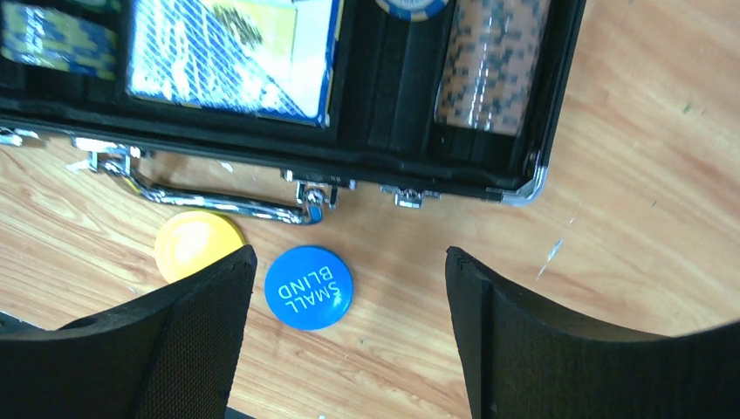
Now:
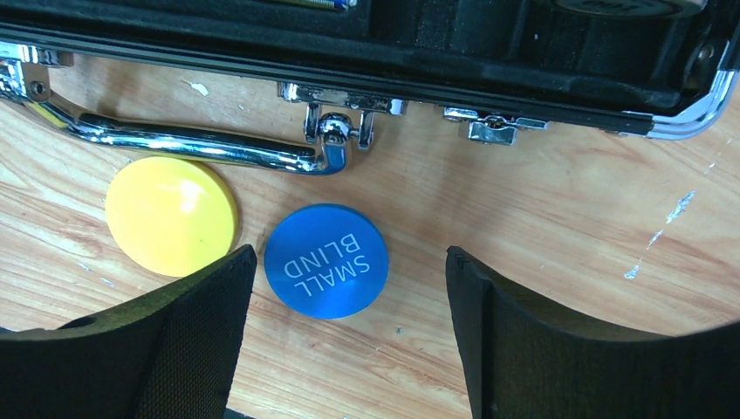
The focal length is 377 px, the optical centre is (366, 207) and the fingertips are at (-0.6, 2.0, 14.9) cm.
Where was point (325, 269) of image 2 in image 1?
[307, 292]
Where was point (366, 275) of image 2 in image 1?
[337, 297]
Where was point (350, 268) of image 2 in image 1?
[326, 291]
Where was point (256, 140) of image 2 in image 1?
[263, 202]
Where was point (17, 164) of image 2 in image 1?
[96, 215]
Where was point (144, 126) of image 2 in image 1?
[188, 191]
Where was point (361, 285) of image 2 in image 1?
[333, 305]
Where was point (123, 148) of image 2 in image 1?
[173, 205]
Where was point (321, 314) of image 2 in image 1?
[304, 327]
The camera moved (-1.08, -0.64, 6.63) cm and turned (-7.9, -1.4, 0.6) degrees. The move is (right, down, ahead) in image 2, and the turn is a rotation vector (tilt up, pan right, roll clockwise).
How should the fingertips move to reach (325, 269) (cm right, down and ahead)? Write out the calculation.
In image 1: (307, 292)
Lens distortion: small
Corrected for the turn = (307, 292) rotated by (7.9, 1.4, -0.6) degrees = (318, 239)
Shift in y = 239 − 269 = -30 px
Pixels from centre = 239 − 207 = 32 px
Depth = (focal length × move down − pixels from centre × move ahead) / shift = (377 × (-0.64) − 32 × 6.63) / (-30) = (-241.28 − 212.16) / (-30) = -453.44 / (-30) = 15.1 cm
Right of the camera = (x − centre x) × depth / focal length = (325 − 366) × 15.1 / 377 = -1.6 cm
Down from the camera = (y − centre y) × depth / focal length = (269 − 207) × 15.1 / 377 = 2.5 cm
From the fingertips = (right, down, depth) − fingertips = (-1.6, 2.5, 15.1) − (-0.6, 2.0, 14.9) = (-1.0, 0.5, 0.2) cm
Is that point where the fingertips would close? yes
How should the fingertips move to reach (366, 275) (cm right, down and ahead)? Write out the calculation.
In image 1: (337, 297)
Lens distortion: small
Corrected for the turn = (337, 297) rotated by (7.9, 1.4, -0.6) degrees = (347, 244)
Shift in y = 244 − 275 = -31 px
Pixels from centre = 244 − 207 = 37 px
Depth = (focal length × move down − pixels from centre × move ahead) / shift = (377 × (-0.64) − 37 × 6.63) / (-31) = (-241.28 − 245.31) / (-31) = -486.59 / (-31) = 15.7 cm
Right of the camera = (x − centre x) × depth / focal length = (366 − 366) × 15.7 / 377 = 0.0 cm
Down from the camera = (y − centre y) × depth / focal length = (275 − 207) × 15.7 / 377 = 2.8 cm
From the fingertips = (right, down, depth) − fingertips = (0.0, 2.8, 15.7) − (-0.6, 2.0, 14.9) = (0.6, 0.8, 0.8) cm
Is that point where the fingertips would close? maybe
